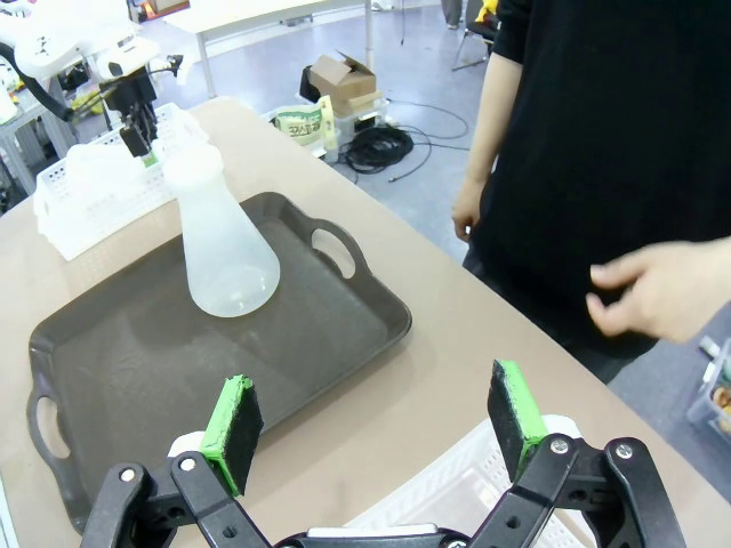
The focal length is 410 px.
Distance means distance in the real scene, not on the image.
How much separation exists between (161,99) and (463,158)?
2.513 meters

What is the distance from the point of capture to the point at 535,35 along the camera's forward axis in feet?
1.241

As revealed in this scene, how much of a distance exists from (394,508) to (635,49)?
0.439 m

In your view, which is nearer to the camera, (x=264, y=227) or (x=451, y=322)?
(x=451, y=322)

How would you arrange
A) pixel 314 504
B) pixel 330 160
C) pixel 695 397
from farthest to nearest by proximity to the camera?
pixel 330 160 > pixel 695 397 > pixel 314 504

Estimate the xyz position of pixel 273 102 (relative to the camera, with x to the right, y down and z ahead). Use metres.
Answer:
(-0.660, -1.287, 2.688)

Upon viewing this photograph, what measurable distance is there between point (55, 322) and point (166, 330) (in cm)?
16.2

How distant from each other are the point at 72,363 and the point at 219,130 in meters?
0.496

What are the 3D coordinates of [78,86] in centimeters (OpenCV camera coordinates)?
(-304.7, -209.1, 324.4)

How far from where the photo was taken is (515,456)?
0.329ft

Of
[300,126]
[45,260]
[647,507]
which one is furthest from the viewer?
[300,126]

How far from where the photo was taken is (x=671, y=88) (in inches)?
10.74

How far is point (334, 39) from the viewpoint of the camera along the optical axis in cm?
361.7

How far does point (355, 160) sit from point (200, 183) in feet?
6.142

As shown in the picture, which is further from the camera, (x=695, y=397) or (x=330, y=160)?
(x=330, y=160)

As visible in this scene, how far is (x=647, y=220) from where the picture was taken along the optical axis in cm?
35.8

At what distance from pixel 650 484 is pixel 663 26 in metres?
0.388

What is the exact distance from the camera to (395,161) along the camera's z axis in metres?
2.089

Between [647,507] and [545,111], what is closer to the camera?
[647,507]

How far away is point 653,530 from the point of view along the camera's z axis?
0.190 feet

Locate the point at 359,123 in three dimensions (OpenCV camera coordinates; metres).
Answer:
(-0.043, -0.896, 2.201)

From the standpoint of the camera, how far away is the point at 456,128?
2.337m

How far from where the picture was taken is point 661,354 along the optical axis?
1311 millimetres
